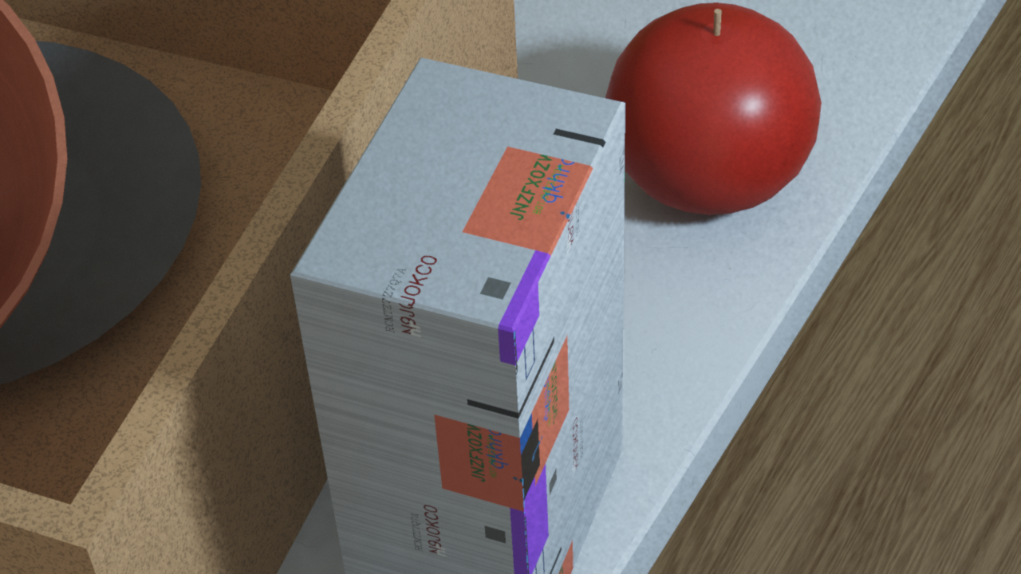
Could you estimate how far the surface at column 380, row 362 is from the camera? Answer in centimeters. about 50.2 centimeters
Is the distance from the camera to the surface at column 158, row 340 smaller than the distance from the camera to the box at column 471, row 327? no
What's the depth of the surface at column 260, row 257 in this frame? Answer in centimeters. about 54.6 centimeters
How far off is the surface at column 699, row 420 from whoever took this picture? Answer in centimeters. about 65.2 centimeters
How far is it from the box at column 471, row 327 over to the surface at column 435, row 497? Answer in centimeters. about 8.1 centimeters
Tell me how far into the scene the surface at column 631, row 325 sits, measured from the camera. Answer in centimeters. about 68.2 centimeters
Tell me the distance from the viewpoint to the surface at column 435, row 497. Answer in centimeters. about 54.0 centimeters
